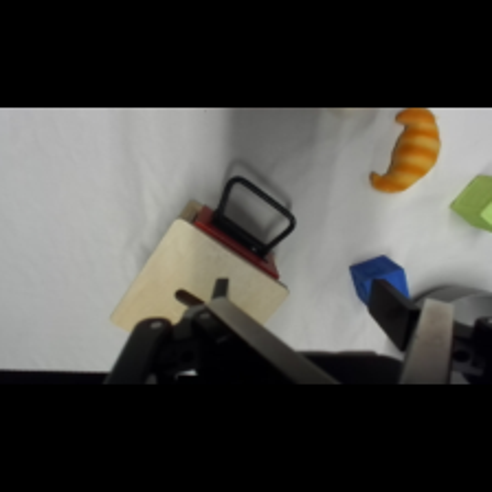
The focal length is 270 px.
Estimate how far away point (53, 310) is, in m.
0.43
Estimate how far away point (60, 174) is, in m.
0.36
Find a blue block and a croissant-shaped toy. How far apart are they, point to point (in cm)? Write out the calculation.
Blue block: pixel (365, 273), depth ≈ 39.6 cm
Croissant-shaped toy: pixel (416, 152), depth ≈ 34.1 cm
Difference across the image ≈ 16.6 cm
Depth difference = 39.6 - 34.1 = 5.5 cm
Distance = sqrt(difference across the image^2 + depth difference^2) = sqrt(16.6^2 + 5.5^2) = 17.5 cm
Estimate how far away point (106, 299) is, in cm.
42.7
